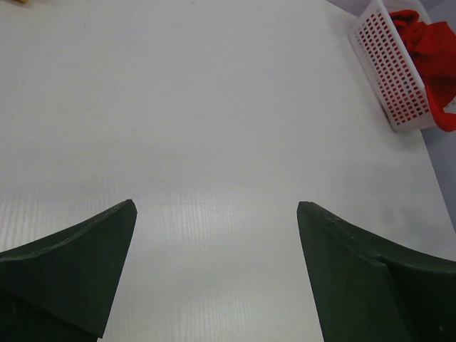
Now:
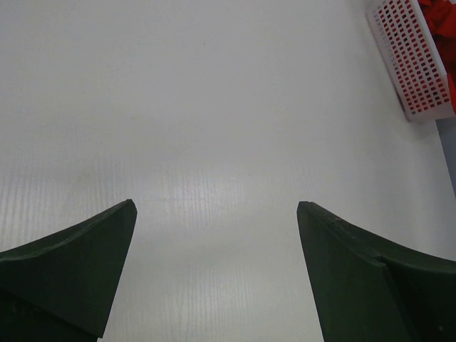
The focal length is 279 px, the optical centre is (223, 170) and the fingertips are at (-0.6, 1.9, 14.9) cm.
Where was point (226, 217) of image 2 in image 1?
[222, 221]
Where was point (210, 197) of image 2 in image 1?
[206, 202]
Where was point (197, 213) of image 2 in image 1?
[194, 218]
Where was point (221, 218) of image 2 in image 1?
[217, 221]
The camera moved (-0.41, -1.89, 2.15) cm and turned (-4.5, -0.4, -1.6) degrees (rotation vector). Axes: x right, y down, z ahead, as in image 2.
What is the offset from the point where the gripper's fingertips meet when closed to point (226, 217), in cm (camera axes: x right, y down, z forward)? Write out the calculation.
Same point in image 1: (222, 221)
Lens distortion: small
Corrected for the turn = (222, 221) rotated by (4.5, 0.4, 1.6) degrees = (223, 199)
Parallax in y = 199 - 217 = -18 px
Pixels from centre = 199 - 170 = 29 px
Depth = (focal length * move down - pixels from centre * move ahead) / parallax = (279 * (-1.89) - 29 * 2.15) / (-18) = (-527.31 - 62.35) / (-18) = -589.66 / (-18) = 32.8 cm
Right of the camera = (x - centre x) * depth / focal length = (226 - 223) * 32.8 / 279 = 0.4 cm
Down from the camera = (y - centre y) * depth / focal length = (217 - 170) * 32.8 / 279 = 5.5 cm
From the fingertips = (right, down, depth) - fingertips = (0.4, 5.5, 32.8) - (-0.6, 1.9, 14.9) = (1.0, 3.6, 17.9) cm
Between the fingers? no
